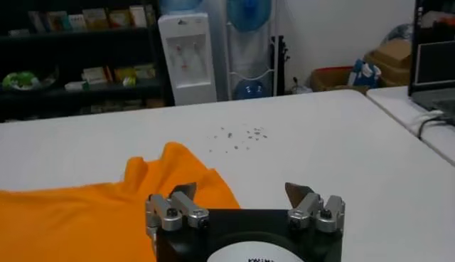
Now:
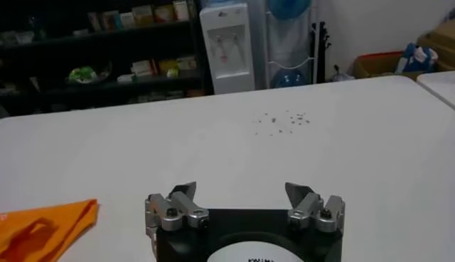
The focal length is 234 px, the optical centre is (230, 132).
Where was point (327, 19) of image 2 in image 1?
[285, 33]
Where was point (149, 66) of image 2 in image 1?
[103, 73]
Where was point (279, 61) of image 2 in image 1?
[241, 72]
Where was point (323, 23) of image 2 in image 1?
[282, 36]
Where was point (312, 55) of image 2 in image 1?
[272, 67]
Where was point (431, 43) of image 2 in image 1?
[375, 60]
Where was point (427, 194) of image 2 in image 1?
[383, 214]
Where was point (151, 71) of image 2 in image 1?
[106, 79]
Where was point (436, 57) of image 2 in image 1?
[379, 73]
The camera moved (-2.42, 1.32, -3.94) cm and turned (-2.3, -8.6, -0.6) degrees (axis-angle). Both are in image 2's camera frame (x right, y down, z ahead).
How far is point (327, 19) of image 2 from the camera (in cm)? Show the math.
Match in image 1: (285, 33)
Lens distortion: small
Without the rotation = (285, 33) rotated by (2.3, 8.6, 0.6) degrees = (326, 17)
Disparity in y = 17 - 19 = -2 px, too small to triangulate
Depth by eye ~ 175.6 cm
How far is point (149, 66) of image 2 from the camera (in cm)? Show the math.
Match in image 1: (103, 73)
Lens distortion: small
Without the rotation = (103, 73) rotated by (2.3, 8.6, 0.6) degrees = (145, 66)
Disparity in x = 145 - 149 = -4 px, too small to triangulate
Depth by eye ~ 189.9 cm
